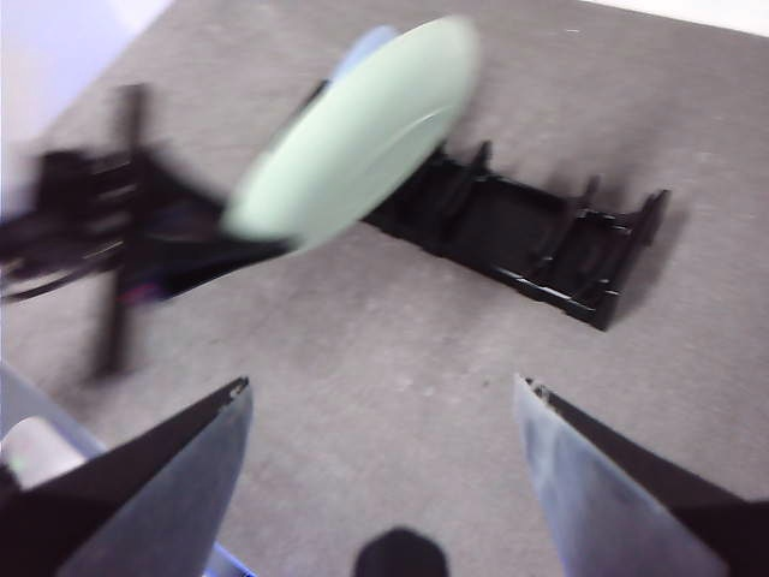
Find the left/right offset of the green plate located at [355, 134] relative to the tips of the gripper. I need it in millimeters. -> 24 millimeters to the left
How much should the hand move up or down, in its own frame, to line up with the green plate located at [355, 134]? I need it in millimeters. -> 39 millimeters up
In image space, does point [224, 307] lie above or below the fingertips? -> above
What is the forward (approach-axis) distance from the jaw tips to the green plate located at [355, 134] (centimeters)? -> ~23.8 centimeters
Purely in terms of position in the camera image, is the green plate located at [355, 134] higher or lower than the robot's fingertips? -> higher
